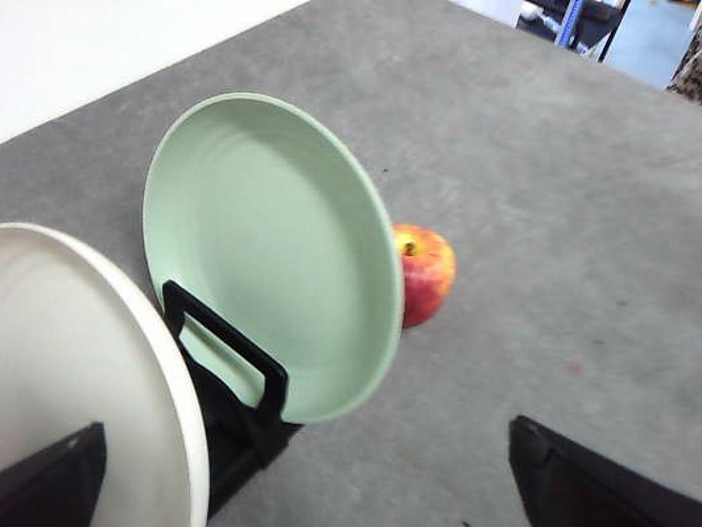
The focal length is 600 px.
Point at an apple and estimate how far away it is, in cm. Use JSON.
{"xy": [425, 270], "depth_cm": 43.6}
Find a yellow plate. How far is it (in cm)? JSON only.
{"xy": [50, 382], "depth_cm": 32.0}
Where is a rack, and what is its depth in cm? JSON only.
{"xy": [228, 396], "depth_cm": 39.7}
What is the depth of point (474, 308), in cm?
49.4
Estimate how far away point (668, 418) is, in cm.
43.8
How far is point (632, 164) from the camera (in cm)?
63.0
